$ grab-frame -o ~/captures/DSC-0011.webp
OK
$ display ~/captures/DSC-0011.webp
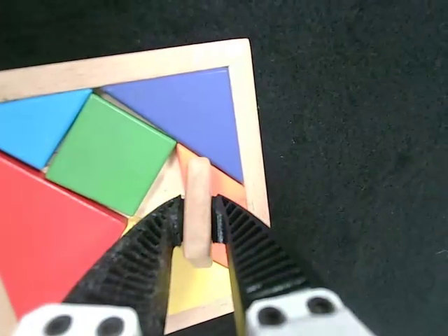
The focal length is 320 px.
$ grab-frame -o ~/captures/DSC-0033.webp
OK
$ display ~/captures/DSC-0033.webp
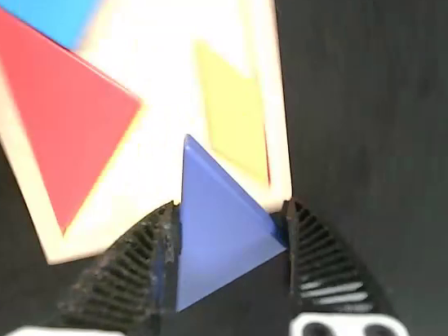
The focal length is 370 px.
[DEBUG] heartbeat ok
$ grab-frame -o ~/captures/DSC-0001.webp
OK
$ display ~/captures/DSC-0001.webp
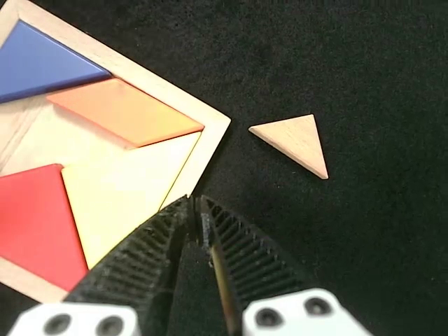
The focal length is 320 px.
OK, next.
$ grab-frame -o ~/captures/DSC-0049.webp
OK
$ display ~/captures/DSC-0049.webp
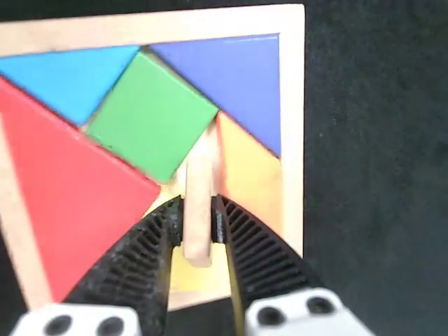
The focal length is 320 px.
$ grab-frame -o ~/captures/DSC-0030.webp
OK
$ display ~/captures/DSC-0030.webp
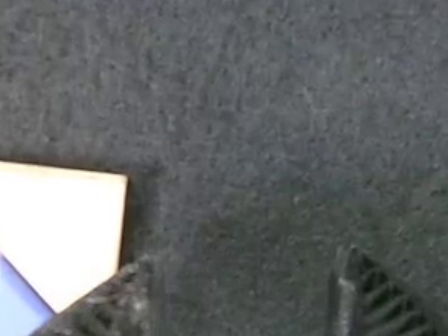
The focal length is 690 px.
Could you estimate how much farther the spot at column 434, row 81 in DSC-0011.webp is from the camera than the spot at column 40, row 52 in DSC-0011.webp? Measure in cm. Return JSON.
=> {"value_cm": 5}
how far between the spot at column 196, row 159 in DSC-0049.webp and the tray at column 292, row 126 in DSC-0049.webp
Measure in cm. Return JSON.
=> {"value_cm": 4}
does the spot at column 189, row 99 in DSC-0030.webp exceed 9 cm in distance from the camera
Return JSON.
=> {"value": true}
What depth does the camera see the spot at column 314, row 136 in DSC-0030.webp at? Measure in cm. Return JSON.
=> {"value_cm": 13}
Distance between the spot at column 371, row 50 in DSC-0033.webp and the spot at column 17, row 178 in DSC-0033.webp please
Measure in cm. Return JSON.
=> {"value_cm": 18}
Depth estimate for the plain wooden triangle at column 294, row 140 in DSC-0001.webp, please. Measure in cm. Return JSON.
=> {"value_cm": 17}
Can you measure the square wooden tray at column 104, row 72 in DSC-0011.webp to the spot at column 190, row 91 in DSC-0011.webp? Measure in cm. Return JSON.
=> {"value_cm": 3}
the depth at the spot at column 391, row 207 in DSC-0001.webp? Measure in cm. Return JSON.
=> {"value_cm": 18}
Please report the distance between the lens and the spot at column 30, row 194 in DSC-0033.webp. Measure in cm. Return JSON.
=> {"value_cm": 16}
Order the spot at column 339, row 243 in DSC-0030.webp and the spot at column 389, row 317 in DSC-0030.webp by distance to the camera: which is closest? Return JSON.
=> {"value": "spot at column 389, row 317 in DSC-0030.webp"}
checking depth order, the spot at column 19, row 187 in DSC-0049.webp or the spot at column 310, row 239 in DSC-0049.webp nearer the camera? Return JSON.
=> {"value": "spot at column 19, row 187 in DSC-0049.webp"}
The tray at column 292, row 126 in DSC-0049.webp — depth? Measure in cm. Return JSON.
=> {"value_cm": 14}
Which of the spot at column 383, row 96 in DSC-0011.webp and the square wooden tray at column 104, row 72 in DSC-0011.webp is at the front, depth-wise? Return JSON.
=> {"value": "square wooden tray at column 104, row 72 in DSC-0011.webp"}
